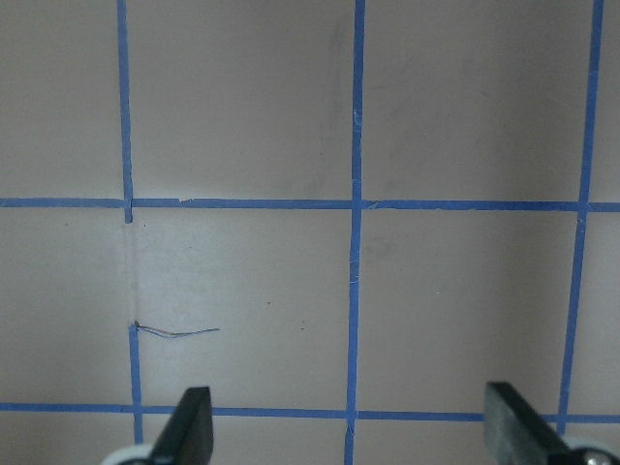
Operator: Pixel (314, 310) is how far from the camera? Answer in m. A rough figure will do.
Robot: 0.49 m.
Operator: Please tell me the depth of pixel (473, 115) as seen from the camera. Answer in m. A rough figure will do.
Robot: Estimated at 0.46 m.
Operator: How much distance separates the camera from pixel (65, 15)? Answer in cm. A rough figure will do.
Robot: Close to 45 cm.
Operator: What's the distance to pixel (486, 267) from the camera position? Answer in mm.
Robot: It's roughly 481 mm from the lens.
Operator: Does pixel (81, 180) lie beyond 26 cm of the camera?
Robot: yes
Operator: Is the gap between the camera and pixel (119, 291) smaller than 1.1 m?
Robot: yes
